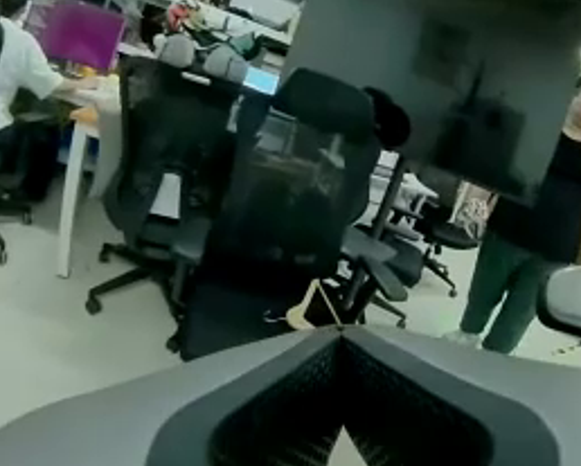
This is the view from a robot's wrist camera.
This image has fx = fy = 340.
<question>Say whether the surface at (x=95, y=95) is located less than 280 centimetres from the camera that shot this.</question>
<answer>Yes.</answer>
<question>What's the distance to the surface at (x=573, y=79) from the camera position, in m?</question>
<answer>0.737</answer>
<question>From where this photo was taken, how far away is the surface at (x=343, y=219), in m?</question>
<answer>1.224</answer>
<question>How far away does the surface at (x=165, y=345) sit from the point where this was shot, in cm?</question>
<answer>141.5</answer>
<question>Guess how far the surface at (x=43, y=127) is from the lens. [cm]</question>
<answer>144.2</answer>
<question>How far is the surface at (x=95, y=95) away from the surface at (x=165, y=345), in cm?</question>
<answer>127.4</answer>
